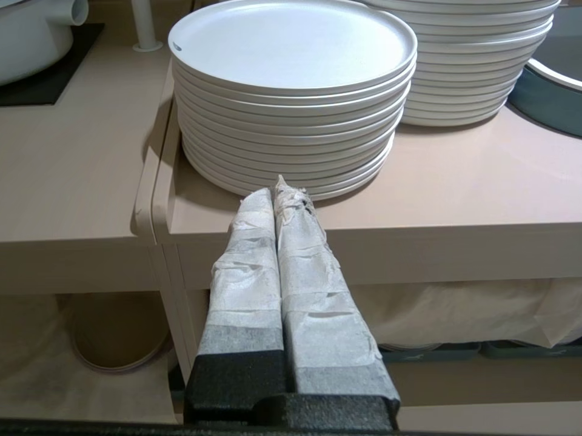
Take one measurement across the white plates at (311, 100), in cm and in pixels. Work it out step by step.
True size ~ 21.5 cm
Edges: (176, 100), (406, 100)
Size in the image = 406 - 176 = 230 px
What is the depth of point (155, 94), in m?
0.57
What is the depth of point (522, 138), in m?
0.47
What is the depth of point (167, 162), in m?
0.40
